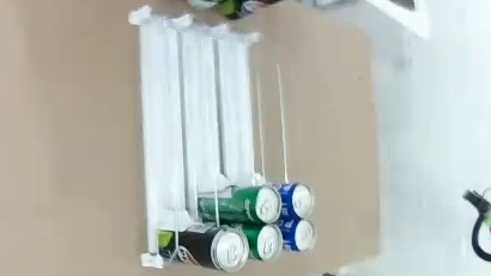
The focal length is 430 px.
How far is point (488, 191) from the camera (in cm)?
159.7
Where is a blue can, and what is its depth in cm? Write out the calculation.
Pixel: (296, 196)
Edges: (294, 183), (294, 218)
Span in the image = 218 - 183 = 35 px
Actual span ~ 5.0 cm
Depth = focal length * actual span / span in the image = 430 * 5.0 / 35 = 61.4 cm
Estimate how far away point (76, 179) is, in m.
0.557
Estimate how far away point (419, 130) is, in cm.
188.3
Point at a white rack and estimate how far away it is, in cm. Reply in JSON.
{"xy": [195, 65], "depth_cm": 67.9}
